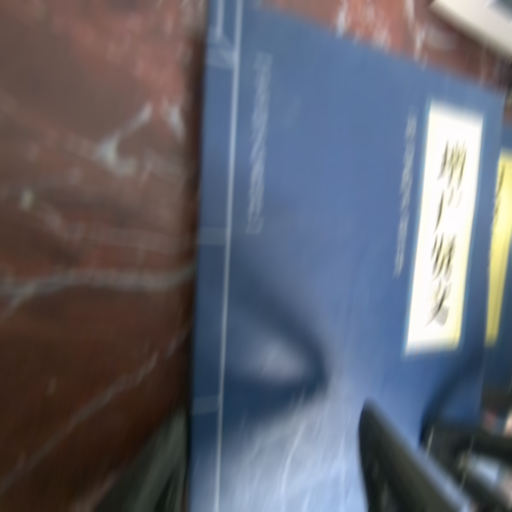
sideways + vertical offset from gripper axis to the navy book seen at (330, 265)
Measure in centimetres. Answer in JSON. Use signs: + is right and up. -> {"right_cm": 2.0, "up_cm": 3.9}
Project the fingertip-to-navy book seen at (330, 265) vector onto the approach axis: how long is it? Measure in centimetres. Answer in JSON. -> {"result_cm": 2.8}
